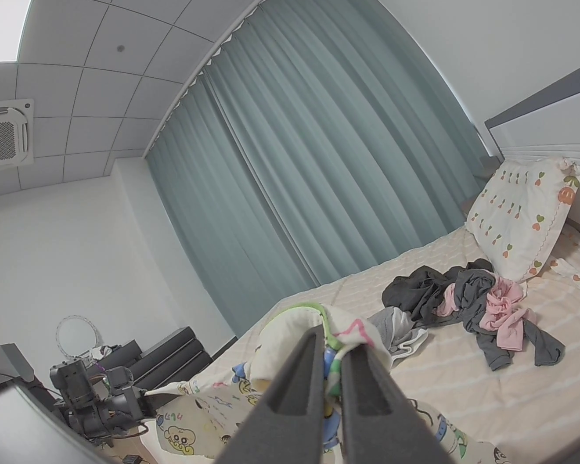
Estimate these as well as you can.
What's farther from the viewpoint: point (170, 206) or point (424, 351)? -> point (170, 206)
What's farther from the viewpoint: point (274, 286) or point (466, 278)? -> point (274, 286)
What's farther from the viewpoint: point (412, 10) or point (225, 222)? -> point (225, 222)
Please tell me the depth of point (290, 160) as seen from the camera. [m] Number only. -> 1.85
